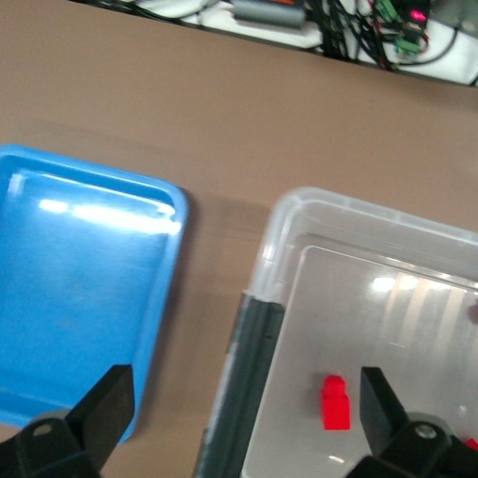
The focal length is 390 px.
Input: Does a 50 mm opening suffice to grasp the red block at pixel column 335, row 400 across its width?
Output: yes
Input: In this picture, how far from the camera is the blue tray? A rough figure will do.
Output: around 492 mm
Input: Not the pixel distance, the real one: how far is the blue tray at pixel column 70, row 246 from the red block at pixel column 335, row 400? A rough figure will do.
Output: around 378 mm
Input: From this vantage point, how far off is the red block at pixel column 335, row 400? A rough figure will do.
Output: around 441 mm
